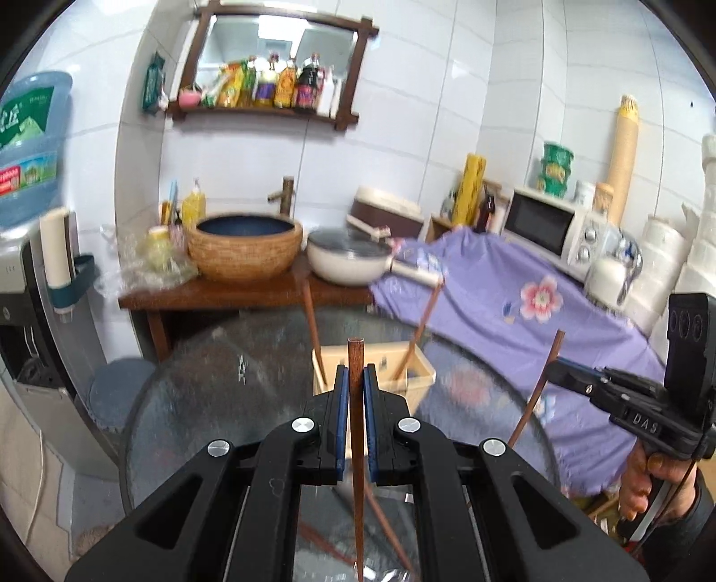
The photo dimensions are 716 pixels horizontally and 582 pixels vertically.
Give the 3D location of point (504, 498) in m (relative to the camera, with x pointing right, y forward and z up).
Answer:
(0.034, 0.045, -0.046)

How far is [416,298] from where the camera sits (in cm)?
87.6

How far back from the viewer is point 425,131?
109.5 cm

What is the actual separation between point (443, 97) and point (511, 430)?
1.383m

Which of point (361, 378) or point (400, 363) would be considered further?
point (400, 363)

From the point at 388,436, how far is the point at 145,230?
1.056 metres

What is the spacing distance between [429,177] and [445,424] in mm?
1160

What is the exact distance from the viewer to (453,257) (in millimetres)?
1081

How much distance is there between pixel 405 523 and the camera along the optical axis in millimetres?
270

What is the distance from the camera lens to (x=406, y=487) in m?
0.323

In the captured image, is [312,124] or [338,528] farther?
[312,124]

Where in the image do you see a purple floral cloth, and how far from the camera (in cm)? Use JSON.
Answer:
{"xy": [515, 314], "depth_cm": 82.6}

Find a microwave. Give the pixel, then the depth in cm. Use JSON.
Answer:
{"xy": [543, 228], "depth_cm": 84.7}

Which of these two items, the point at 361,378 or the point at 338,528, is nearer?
the point at 361,378

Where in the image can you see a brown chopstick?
[356, 448]

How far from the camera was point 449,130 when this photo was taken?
112.6 centimetres

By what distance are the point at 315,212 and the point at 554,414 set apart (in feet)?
3.799

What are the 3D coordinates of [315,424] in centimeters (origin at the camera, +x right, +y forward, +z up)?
(-1.3, 7.9, -3.8)

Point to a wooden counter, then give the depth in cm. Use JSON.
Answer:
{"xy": [232, 293], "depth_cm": 70.2}

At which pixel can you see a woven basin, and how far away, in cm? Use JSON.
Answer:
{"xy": [245, 247], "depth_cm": 67.7}

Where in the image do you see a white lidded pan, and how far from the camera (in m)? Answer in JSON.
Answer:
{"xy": [347, 261], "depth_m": 0.795}

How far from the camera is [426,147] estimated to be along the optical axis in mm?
1140

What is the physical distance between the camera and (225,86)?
66.7 centimetres
